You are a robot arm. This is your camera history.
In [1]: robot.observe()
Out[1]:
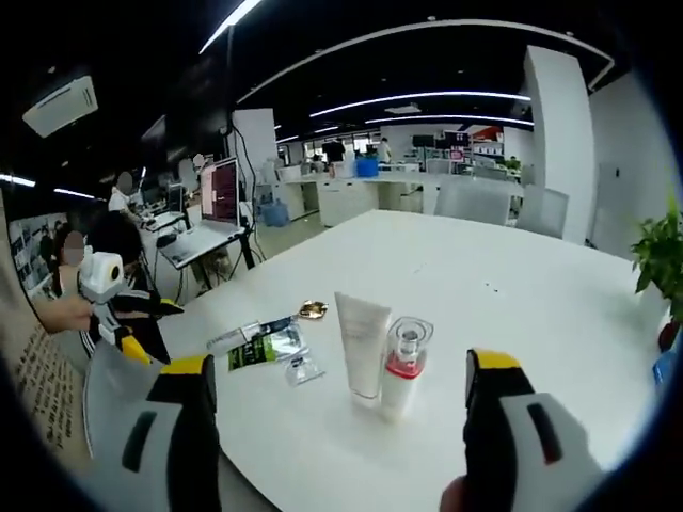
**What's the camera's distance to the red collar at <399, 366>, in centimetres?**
19.4

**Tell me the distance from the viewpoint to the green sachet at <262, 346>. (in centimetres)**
39.2

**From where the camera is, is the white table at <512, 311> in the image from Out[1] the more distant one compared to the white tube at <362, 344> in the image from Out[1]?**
yes

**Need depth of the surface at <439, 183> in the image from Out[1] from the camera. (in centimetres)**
208.3

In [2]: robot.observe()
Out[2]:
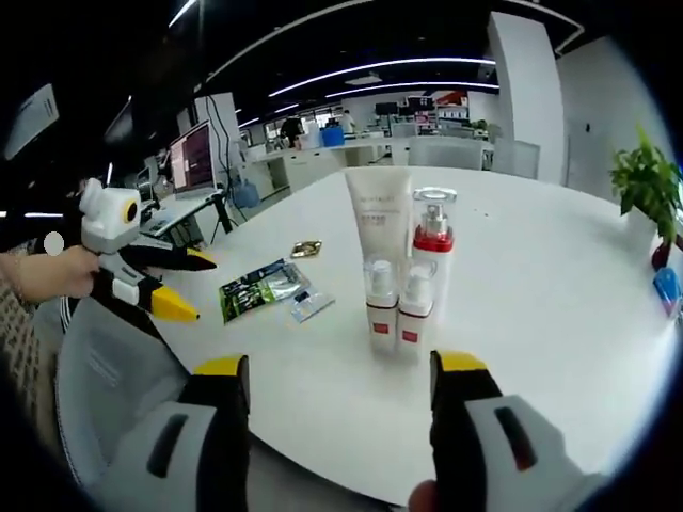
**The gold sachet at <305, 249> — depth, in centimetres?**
47.4

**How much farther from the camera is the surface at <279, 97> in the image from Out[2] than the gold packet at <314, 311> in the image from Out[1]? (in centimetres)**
403.0

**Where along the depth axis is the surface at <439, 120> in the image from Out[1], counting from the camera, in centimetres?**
463.7

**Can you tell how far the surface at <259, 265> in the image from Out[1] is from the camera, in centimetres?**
74.6

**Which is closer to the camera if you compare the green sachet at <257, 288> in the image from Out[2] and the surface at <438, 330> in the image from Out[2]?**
surface at <438, 330> in the image from Out[2]

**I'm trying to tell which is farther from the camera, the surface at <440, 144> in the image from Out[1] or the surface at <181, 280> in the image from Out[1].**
surface at <440, 144> in the image from Out[1]

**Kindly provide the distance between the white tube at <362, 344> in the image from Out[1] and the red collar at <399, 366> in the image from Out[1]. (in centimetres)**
4.5

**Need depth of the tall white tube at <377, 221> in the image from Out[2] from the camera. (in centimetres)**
20.5

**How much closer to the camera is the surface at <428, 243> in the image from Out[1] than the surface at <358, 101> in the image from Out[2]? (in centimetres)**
414.5

